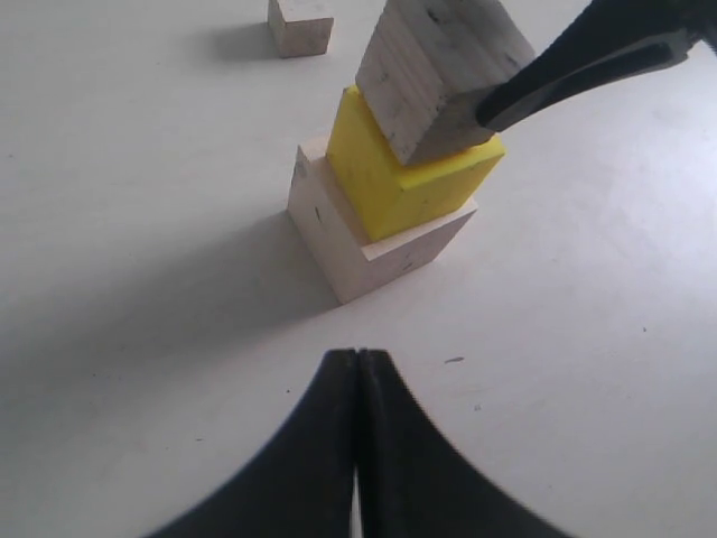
In camera coordinates, the surface at (298,124) has a depth of 42.3 cm.
The distance from the camera to the surface at (713,389) is 38.9 cm.
Seen from the camera, the surface at (613,344) lies at a depth of 39.0 cm.
The image puts the surface at (361,296) at a depth of 36.9 cm.
In this photo, of the surface at (127,154) and the surface at (234,393), the one closer to the camera is the surface at (234,393).
The distance between the camera and the surface at (667,409) comes out to 37.6 cm.
